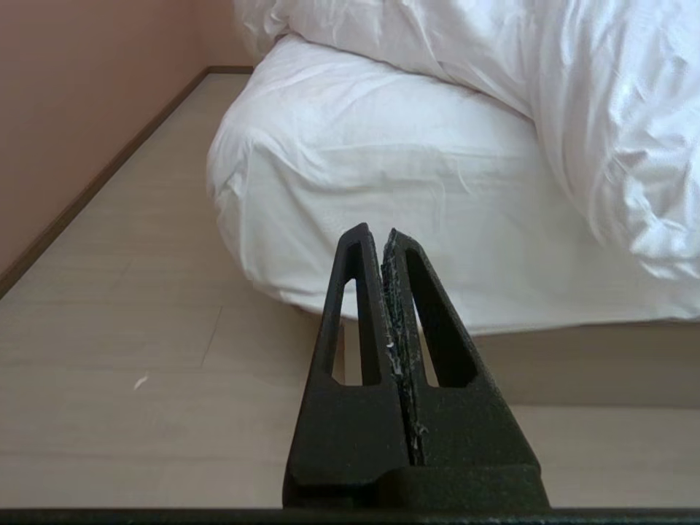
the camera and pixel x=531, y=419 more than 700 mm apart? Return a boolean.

True

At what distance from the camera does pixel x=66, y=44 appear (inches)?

About 54.6 in

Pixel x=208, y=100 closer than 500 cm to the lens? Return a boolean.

True

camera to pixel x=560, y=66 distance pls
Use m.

About 0.469 m

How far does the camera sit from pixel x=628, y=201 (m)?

About 0.400 m

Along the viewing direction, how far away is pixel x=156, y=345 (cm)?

About 102.0 cm

